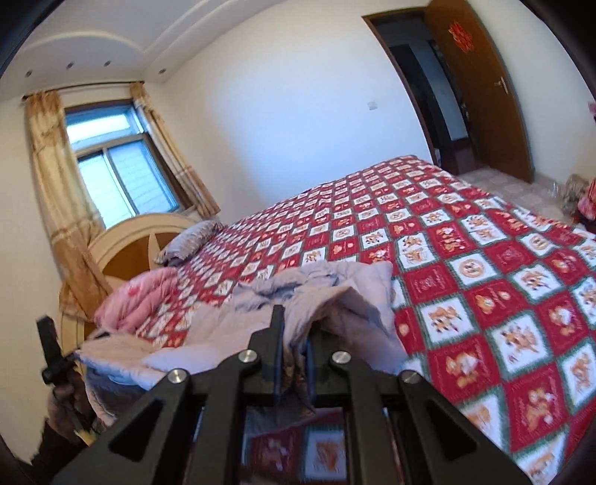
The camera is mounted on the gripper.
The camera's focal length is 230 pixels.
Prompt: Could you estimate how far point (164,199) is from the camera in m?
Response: From where the picture was taken, point (164,199) is about 2.11 m away.

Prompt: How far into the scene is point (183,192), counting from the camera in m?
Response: Looking through the camera, point (183,192) is about 2.15 m away.

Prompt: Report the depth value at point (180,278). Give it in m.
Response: Point (180,278) sits 1.21 m from the camera.

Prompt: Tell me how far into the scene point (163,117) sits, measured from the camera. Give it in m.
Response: Point (163,117) appears at a camera distance of 1.98 m.

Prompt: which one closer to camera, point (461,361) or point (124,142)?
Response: Of point (461,361) and point (124,142), the shallower in depth is point (461,361).

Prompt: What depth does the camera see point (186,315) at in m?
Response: Seen from the camera, point (186,315) lies at a depth of 0.74 m.

